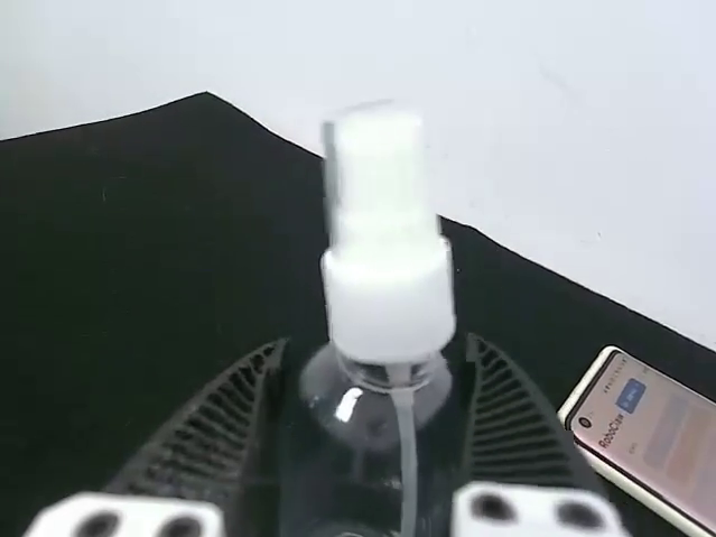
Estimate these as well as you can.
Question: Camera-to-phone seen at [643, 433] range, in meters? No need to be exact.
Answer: ~0.21 metres

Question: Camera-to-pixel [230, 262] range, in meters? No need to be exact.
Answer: ~0.28 metres

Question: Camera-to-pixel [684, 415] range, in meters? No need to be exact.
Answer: ~0.23 metres

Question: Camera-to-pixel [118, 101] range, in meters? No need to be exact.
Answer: ~0.54 metres

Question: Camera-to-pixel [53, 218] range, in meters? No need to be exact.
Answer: ~0.29 metres

